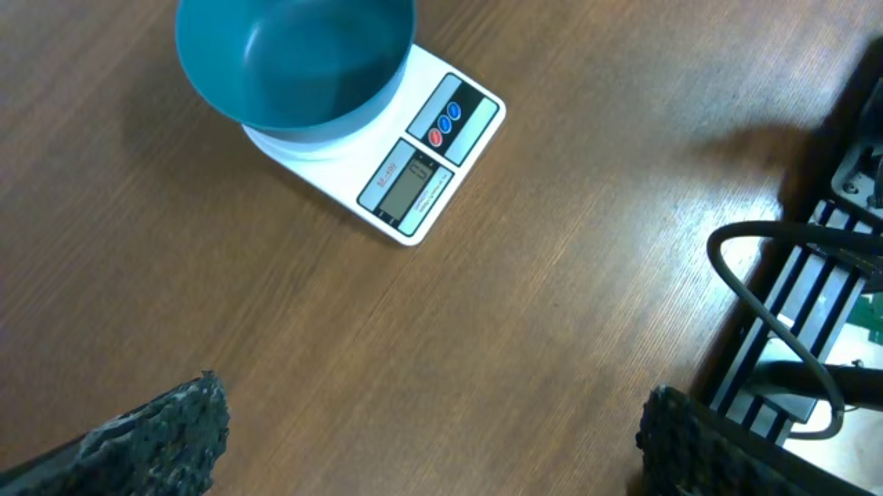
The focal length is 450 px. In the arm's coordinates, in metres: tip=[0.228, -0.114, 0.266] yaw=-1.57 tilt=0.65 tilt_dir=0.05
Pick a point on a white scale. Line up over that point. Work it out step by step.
White scale: at (391, 170)
Where the gripper would land: (453, 356)
Offset right in the picture ≈ -0.053 m
Offset up in the picture ≈ 0.153 m
Picture right, in the arm's axes = (cos(yaw), sin(yaw)) = (cos(-1.57), sin(-1.57)) = (0.001, -1.000)
Picture up, in the arm's axes = (-sin(yaw), cos(yaw)) = (1.000, 0.001)
Move = offset right × picture right + offset up × picture up = -0.053 × (0.001, -1.000) + 0.153 × (1.000, 0.001) = (0.153, 0.053) m
New position = tip + move = (0.228, -0.114) + (0.153, 0.053) = (0.381, -0.061) m
Distance to move = √(0.153² + 0.053²) = 0.162 m
Lined up before moving (within 0.02 m)? 0.162 ≥ 0.02, so no
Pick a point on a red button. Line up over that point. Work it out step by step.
Red button: at (436, 138)
Where the gripper would land: (453, 356)
Offset right in the picture ≈ -0.015 m
Offset up in the picture ≈ 0.182 m
Picture right, in the arm's axes = (cos(yaw), sin(yaw)) = (cos(-1.57), sin(-1.57)) = (0.001, -1.000)
Picture up, in the arm's axes = (-sin(yaw), cos(yaw)) = (1.000, 0.001)
Move = offset right × picture right + offset up × picture up = -0.015 × (0.001, -1.000) + 0.182 × (1.000, 0.001) = (0.182, 0.015) m
New position = tip + move = (0.228, -0.114) + (0.182, 0.015) = (0.410, -0.099) m
Distance to move = √(0.182² + 0.015²) = 0.183 m
Lined up before moving (within 0.02 m)? 0.183 ≥ 0.02, so no
